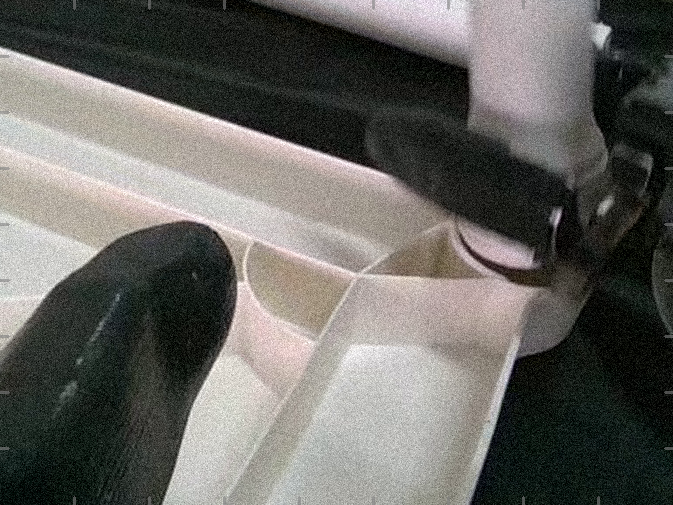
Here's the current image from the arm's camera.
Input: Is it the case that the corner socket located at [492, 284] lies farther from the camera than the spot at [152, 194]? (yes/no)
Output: No
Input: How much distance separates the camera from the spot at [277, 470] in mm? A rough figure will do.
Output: 181 millimetres
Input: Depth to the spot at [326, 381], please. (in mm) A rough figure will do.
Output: 204 millimetres
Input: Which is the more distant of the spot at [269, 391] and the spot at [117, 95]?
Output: The spot at [117, 95]
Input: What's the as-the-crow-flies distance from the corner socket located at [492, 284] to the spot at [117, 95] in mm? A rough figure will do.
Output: 153 millimetres
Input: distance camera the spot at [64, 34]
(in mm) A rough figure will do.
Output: 349 millimetres
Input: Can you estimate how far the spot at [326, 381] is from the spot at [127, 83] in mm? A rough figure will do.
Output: 183 millimetres
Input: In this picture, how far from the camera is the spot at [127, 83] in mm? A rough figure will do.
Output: 318 millimetres
